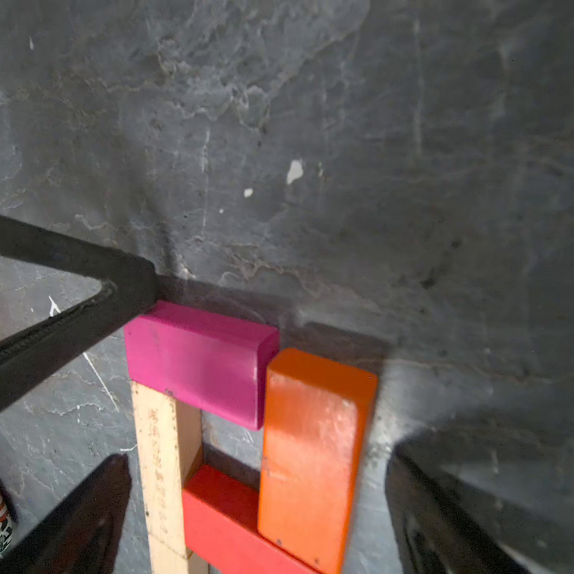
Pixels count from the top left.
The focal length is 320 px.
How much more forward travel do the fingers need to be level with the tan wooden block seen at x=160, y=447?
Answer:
Approx. 2.5 cm
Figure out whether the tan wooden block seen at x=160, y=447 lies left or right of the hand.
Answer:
Left
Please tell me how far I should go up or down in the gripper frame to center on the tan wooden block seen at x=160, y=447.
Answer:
2.2 cm down
